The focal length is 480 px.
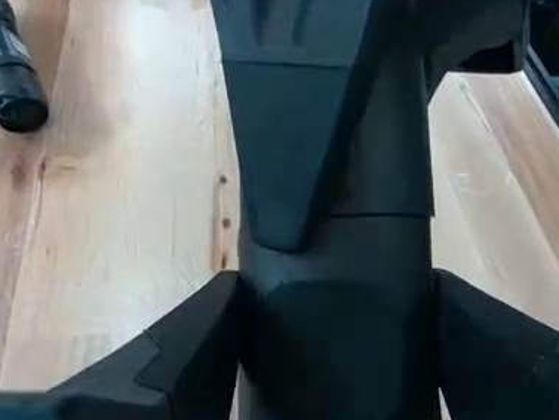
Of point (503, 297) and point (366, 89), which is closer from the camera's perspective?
point (366, 89)

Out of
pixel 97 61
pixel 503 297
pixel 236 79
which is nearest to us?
pixel 236 79

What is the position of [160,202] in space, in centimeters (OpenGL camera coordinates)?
(-5.9, 0.4, -23.9)

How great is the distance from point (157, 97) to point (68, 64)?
0.192ft

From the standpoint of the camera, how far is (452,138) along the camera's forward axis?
303 millimetres

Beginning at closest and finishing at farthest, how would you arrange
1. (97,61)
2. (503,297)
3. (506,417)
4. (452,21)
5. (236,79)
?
(506,417), (236,79), (452,21), (503,297), (97,61)

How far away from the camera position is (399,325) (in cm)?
9.3

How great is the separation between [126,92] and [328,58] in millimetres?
217

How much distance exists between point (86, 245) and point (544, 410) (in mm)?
200

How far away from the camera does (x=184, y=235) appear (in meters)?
0.23

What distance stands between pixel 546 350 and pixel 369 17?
2.47 inches

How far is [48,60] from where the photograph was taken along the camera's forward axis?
0.29m

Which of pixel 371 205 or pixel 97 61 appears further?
pixel 97 61

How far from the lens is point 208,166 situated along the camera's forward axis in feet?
0.84

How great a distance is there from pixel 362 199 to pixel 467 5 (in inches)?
2.49

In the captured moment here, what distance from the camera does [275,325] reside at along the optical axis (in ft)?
0.32

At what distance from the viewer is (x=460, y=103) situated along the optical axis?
0.33 meters

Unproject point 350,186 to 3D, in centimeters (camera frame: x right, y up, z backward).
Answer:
(1.5, 0.5, -9.8)

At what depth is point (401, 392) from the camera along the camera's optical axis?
92mm

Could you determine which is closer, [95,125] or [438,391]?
[438,391]

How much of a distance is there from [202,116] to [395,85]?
0.19m

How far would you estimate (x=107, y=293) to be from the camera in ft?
0.69

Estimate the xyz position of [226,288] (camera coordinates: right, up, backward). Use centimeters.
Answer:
(-1.0, -1.5, -9.3)
